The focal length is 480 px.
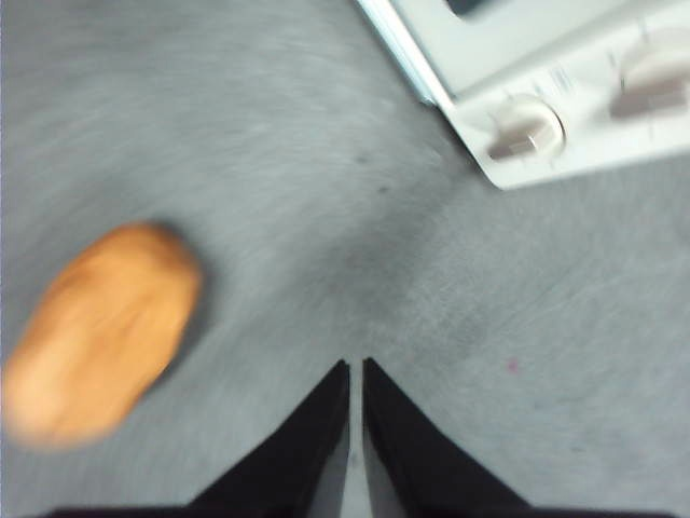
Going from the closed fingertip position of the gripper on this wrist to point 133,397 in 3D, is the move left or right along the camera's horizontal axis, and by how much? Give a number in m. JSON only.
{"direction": "left", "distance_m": 0.091}

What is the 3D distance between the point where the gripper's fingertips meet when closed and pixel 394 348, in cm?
18.9

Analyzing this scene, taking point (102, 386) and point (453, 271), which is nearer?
point (102, 386)

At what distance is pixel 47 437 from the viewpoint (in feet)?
0.609

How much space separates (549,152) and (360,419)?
0.618 ft

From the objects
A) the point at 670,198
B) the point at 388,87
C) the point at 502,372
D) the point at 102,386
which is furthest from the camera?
the point at 670,198

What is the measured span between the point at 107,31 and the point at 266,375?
0.643 feet

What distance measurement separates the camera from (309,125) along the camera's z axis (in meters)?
0.291

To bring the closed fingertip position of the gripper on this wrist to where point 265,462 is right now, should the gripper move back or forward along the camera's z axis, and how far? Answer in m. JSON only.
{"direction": "back", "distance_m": 0.048}

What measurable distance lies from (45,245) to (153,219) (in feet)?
0.160

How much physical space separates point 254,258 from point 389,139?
0.118 meters

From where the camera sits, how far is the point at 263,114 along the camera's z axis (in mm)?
279

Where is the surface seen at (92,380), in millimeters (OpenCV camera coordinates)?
(-99, 47, 186)

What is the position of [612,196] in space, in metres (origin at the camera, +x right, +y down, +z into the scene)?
(0.215, -0.050, 0.405)

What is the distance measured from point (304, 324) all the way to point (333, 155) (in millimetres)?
104

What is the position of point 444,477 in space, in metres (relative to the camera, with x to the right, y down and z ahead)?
(0.013, 0.032, 0.071)

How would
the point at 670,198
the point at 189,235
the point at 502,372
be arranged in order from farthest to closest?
the point at 670,198 > the point at 502,372 > the point at 189,235

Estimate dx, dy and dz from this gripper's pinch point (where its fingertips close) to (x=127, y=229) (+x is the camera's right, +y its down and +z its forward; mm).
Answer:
(-100, -42, 90)

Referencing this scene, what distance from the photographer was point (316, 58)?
0.295 metres

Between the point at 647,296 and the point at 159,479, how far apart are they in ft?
1.301

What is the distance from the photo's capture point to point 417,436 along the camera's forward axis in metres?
0.082

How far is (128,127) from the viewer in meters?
0.248

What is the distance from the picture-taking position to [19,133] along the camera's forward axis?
0.227 meters

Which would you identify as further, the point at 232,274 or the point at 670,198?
the point at 670,198

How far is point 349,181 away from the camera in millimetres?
301

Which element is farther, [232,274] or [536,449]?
[536,449]

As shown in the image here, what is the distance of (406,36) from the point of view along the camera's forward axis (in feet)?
0.930
